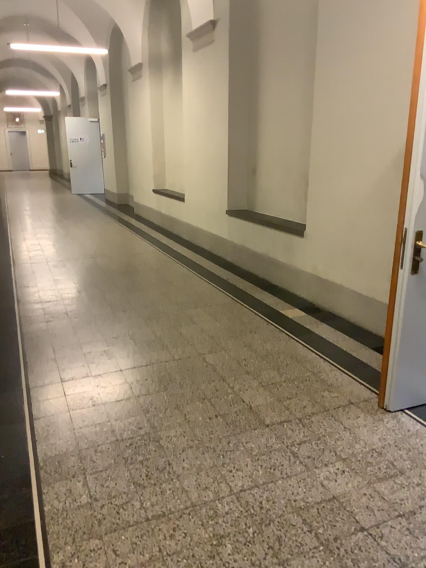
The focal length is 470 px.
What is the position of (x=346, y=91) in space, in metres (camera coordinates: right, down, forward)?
(1.12, -1.55, 3.92)

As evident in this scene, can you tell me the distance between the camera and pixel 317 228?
456cm

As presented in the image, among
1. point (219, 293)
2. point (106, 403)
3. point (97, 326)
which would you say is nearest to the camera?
point (106, 403)

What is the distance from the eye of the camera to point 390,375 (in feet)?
8.87

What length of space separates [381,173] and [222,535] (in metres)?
2.84

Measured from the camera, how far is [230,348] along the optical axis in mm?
3631

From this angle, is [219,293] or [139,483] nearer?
[139,483]

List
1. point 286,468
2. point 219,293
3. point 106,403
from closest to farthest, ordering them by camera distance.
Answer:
point 286,468 → point 106,403 → point 219,293

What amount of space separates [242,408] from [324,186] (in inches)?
94.6

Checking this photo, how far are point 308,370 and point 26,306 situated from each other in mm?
2782

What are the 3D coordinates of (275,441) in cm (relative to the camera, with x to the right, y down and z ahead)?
(33, 87, 249)

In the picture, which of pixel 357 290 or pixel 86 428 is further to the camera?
pixel 357 290

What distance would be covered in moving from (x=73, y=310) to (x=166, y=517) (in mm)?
2765

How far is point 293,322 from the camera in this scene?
13.8 feet

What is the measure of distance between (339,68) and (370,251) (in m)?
1.56

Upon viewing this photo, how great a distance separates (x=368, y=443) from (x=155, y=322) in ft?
7.19

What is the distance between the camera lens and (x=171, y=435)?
100 inches

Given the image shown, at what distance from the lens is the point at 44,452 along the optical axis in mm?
2398

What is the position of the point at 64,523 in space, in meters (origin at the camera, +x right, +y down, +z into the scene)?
(-0.61, 1.02, 1.95)

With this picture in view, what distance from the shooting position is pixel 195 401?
2.87m

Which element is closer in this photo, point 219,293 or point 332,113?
point 332,113

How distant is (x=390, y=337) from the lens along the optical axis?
2645 millimetres

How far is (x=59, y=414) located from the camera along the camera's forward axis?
107 inches
